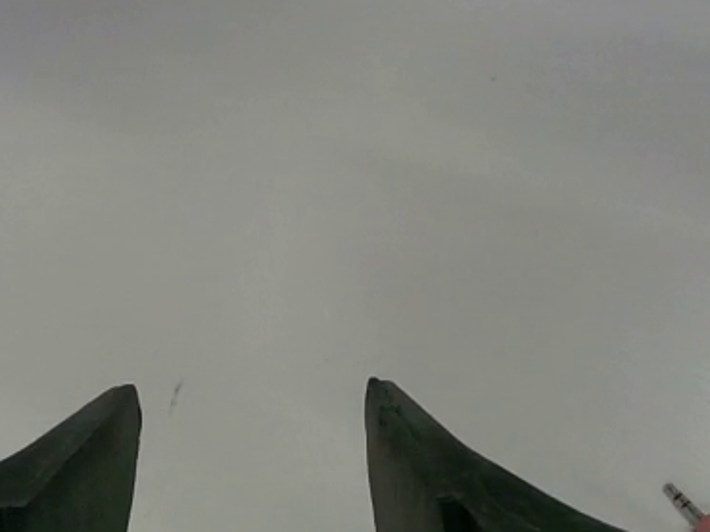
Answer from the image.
Give me the depth of the spot at pixel (150, 273). Roughly is fine.
Answer:
354 millimetres.
Does the camera see the spot at pixel (615, 102) from a shorter distance than the spot at pixel (200, 219)?
Answer:
Yes.
Quick check: how far is the spot at pixel (624, 300) from the spot at pixel (187, 202)? Roughly is fine.
Answer:
200 millimetres.
